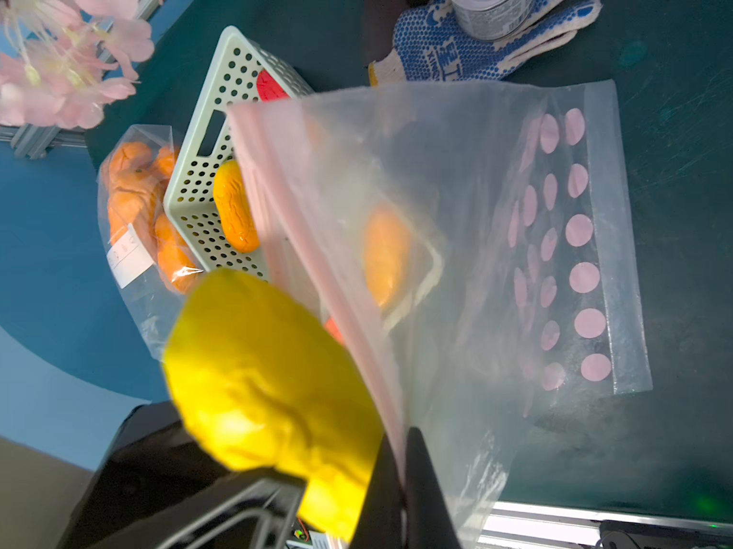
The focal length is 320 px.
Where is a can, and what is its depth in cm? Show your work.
Position in the image: (489, 18)
Opposite edges: (457, 20), (524, 20)
Apparent span = 524 - 457 = 67 px
Actual span ≈ 5.7 cm
Distance from the camera = focal length × actual span / apparent span = 320 × 5.7 / 67 = 27.2 cm
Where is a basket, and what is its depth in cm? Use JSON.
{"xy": [239, 58], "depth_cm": 36.8}
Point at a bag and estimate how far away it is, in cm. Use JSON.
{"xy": [156, 270], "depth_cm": 47.8}
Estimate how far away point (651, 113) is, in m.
0.27
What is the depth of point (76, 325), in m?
0.63
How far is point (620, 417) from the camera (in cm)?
32.0
